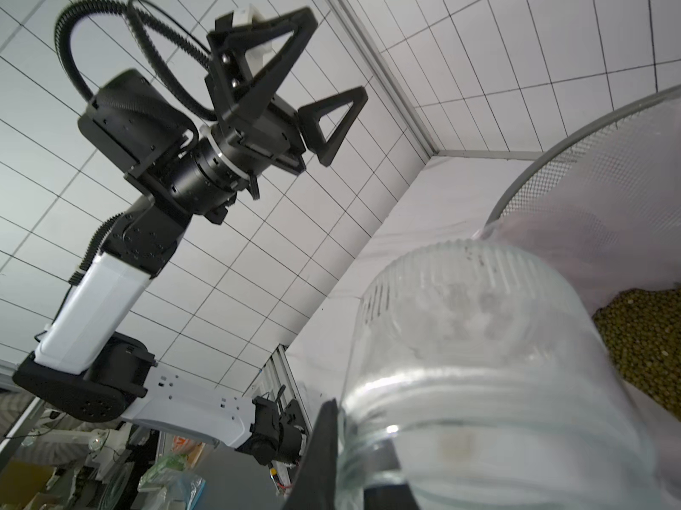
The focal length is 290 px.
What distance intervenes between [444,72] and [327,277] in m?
0.573

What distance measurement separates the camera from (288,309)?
0.852 meters

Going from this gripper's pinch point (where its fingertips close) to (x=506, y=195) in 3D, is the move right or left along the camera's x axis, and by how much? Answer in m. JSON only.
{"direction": "right", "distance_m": 0.137}

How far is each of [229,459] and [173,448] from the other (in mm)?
222

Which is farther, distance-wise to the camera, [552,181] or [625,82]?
[625,82]

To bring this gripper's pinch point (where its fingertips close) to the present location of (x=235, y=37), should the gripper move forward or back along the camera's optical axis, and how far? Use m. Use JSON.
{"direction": "forward", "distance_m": 0.119}

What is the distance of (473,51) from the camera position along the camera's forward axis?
52.6 cm

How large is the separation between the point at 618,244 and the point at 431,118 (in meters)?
0.610

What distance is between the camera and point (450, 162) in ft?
2.578

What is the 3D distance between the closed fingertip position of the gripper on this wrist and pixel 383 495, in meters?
0.035

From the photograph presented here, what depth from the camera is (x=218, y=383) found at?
32.63 inches

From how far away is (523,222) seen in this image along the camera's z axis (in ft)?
0.782

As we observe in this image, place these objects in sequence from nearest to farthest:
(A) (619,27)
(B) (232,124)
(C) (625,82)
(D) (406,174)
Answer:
(B) (232,124) → (A) (619,27) → (C) (625,82) → (D) (406,174)

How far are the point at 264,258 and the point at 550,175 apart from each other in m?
0.670

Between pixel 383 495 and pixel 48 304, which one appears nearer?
pixel 383 495

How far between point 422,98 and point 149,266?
71.6cm

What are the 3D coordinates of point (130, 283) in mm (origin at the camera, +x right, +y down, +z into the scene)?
(-232, 30, 324)

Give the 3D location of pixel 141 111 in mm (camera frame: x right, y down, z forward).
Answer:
(-171, -115, 252)

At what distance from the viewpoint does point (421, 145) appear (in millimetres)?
867

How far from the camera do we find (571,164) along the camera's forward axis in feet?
0.749

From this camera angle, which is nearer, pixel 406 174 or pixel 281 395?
pixel 281 395

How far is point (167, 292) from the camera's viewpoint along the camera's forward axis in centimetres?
70.7

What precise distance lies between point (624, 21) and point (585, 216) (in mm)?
293

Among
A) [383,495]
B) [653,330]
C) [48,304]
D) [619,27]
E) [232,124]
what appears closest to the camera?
[383,495]

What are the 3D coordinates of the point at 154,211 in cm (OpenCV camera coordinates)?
(-18.3, -4.0, 28.9)

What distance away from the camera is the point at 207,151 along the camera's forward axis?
0.897 feet

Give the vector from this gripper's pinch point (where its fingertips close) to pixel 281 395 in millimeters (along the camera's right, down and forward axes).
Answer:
(-148, 269, 609)
